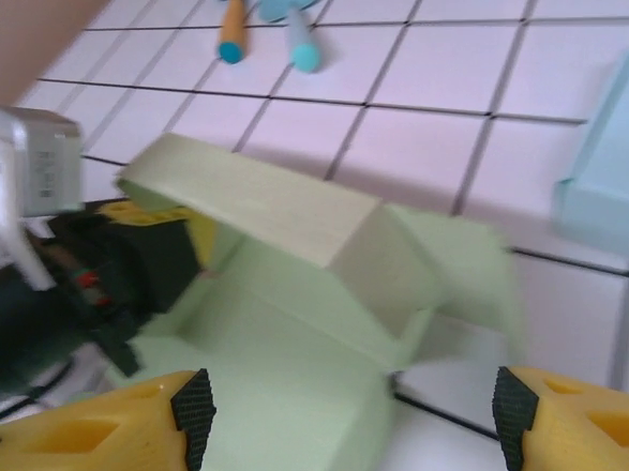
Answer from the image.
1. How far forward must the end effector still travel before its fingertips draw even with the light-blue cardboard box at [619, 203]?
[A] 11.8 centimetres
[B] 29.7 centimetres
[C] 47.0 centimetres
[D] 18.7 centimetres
A
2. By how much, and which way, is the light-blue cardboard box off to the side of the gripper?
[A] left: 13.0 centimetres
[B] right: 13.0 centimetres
B
